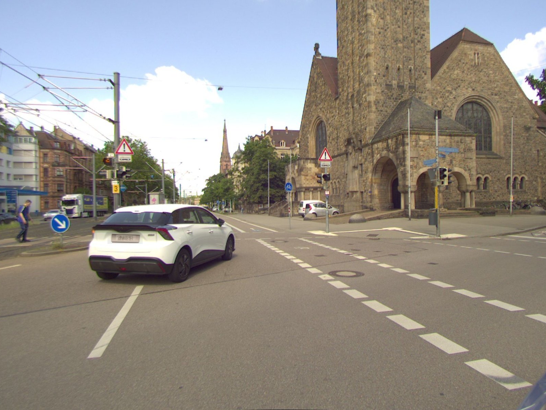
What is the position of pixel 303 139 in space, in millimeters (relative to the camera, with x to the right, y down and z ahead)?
(4642, -9478, 50796)

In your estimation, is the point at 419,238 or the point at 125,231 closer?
the point at 125,231

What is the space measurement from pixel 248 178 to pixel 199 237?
48.0 metres

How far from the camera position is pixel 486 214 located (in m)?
26.0

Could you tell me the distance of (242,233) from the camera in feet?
60.8

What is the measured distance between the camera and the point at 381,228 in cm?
1928

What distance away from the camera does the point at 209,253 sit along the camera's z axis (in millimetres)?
7985

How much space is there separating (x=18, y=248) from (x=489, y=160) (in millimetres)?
41644

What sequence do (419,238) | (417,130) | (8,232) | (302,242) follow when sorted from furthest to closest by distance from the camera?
1. (417,130)
2. (8,232)
3. (419,238)
4. (302,242)

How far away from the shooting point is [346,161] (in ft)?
120

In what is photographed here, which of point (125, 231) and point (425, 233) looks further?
point (425, 233)

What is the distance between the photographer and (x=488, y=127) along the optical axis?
1483 inches

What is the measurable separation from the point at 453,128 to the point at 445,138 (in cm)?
125

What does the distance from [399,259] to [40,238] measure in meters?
16.6

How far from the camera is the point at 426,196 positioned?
33.0m

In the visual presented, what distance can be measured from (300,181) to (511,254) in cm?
3230

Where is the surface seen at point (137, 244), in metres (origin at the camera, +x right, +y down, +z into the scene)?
(-2.43, 0.69, 6.20)

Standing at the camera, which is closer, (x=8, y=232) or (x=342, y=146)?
(x=8, y=232)

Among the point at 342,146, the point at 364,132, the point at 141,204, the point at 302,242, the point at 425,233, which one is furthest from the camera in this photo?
the point at 342,146

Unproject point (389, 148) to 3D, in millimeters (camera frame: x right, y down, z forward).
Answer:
(9983, -4663, 28636)

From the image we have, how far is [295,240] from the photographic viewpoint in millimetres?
14550

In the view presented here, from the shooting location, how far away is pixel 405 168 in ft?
86.8

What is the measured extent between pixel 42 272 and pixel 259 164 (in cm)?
4766
